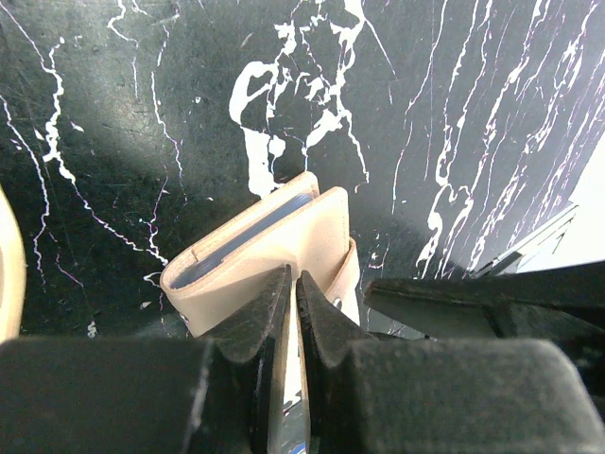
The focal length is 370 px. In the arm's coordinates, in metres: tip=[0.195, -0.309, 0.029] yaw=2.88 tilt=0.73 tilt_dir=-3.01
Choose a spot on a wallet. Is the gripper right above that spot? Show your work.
Wallet: pixel (297, 227)
Where the gripper would land: (266, 256)
Error right in the picture: about 0.003 m
Error up in the picture: about 0.023 m
Picture right, in the arm's axes = (cos(yaw), sin(yaw)) = (cos(2.88), sin(2.88)) = (-0.966, 0.259)
Picture up, in the arm's axes = (-sin(yaw), cos(yaw)) = (-0.259, -0.966)
Move = error right * picture right + error up * picture up = 0.003 * (-0.966, 0.259) + 0.023 * (-0.259, -0.966) = (-0.009, -0.021) m
New position = tip + move = (0.195, -0.309) + (-0.009, -0.021) = (0.186, -0.330) m
Distance to move = sqrt((-0.009)^2 + (-0.021)^2) = 0.023 m
Lined up (within 0.02 m)? 0.023 >= 0.02, so no
